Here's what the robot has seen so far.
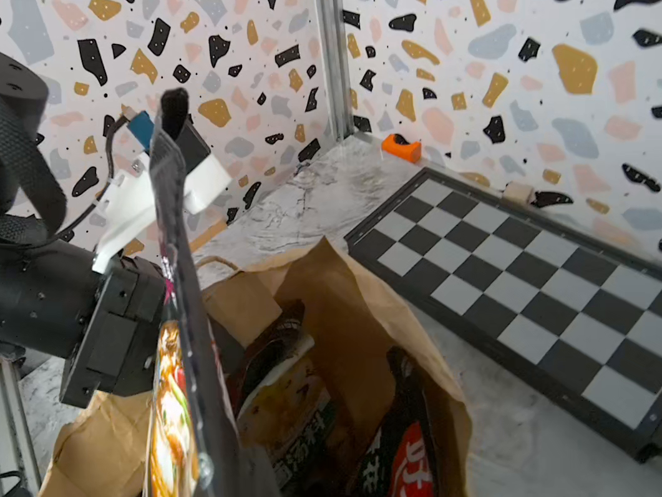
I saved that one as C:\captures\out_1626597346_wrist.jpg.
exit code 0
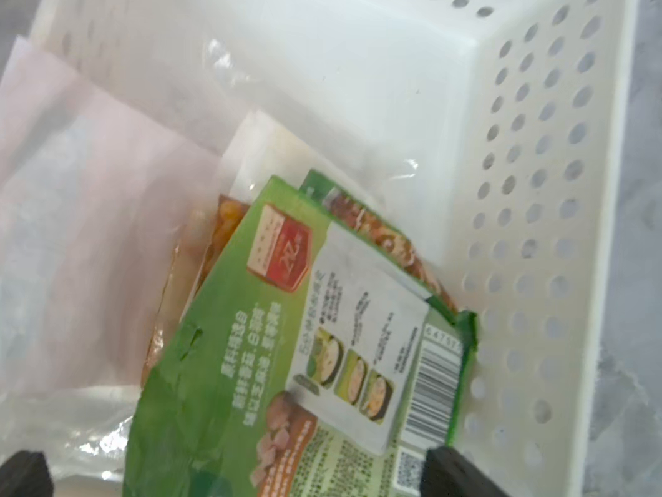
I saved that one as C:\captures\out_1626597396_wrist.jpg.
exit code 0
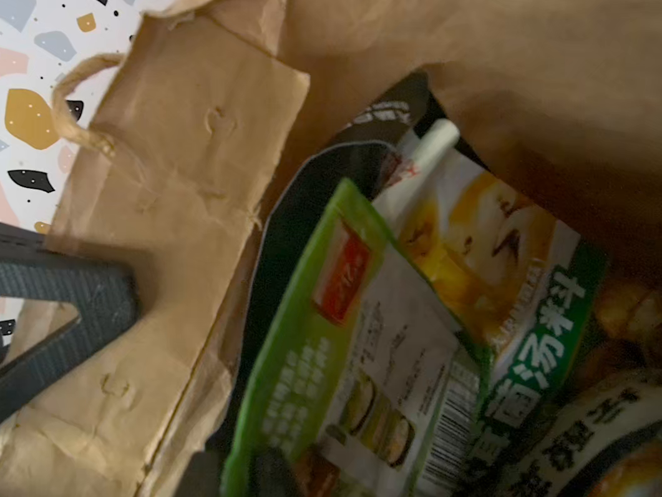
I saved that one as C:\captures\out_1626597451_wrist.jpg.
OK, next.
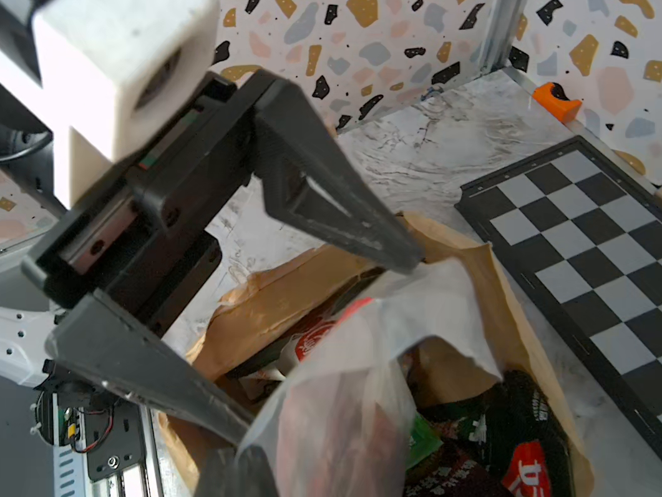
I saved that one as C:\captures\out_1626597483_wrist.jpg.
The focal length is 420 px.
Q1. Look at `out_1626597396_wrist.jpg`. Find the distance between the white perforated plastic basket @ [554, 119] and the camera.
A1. Roughly 0.209 meters.

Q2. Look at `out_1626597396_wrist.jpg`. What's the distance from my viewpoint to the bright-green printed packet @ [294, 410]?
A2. The bright-green printed packet @ [294, 410] sits about 0.145 meters away.

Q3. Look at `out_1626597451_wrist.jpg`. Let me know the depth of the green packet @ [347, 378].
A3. Roughly 0.115 meters from the viewpoint.

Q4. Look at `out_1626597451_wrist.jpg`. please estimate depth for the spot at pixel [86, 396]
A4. I'd say 0.103 meters.

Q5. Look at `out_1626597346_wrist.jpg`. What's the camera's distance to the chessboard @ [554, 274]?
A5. Roughly 0.540 meters from the viewpoint.

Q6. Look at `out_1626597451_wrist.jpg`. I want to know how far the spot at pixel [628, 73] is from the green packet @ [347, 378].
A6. Looks like 0.097 meters.

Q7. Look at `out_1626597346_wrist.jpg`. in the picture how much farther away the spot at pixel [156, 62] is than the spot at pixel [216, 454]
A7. Roughly 0.481 meters.

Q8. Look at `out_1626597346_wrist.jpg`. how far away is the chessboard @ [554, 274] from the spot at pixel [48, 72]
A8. About 0.644 meters apart.

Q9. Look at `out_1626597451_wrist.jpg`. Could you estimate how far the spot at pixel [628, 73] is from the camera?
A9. About 0.118 meters from the camera.

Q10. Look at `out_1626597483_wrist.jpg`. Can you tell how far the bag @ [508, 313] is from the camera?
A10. About 0.282 meters from the camera.

